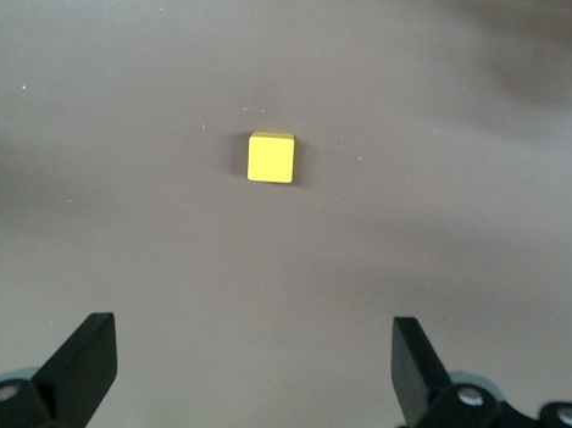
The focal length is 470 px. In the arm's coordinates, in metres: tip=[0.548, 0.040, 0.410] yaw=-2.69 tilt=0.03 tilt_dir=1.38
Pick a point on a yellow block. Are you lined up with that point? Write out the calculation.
Yellow block: at (271, 149)
Where the gripper would land: (282, 163)
Error right in the picture ≈ -0.012 m
Error up in the picture ≈ 0.016 m
Picture right, in the arm's axes = (cos(yaw), sin(yaw)) = (cos(-2.69), sin(-2.69)) = (-0.900, -0.436)
Picture up, in the arm's axes = (-sin(yaw), cos(yaw)) = (0.436, -0.900)
Move = error right · picture right + error up · picture up = -0.012 · (-0.900, -0.436) + 0.016 · (0.436, -0.900) = (0.018, -0.009) m
Goal = tip + move = (0.548, 0.040) + (0.018, -0.009) = (0.566, 0.031) m
Distance to move = √(0.018² + (-0.009)²) = 0.02012 m
Lined up (within 0.02 m)? 0.02012 ≥ 0.02, so no
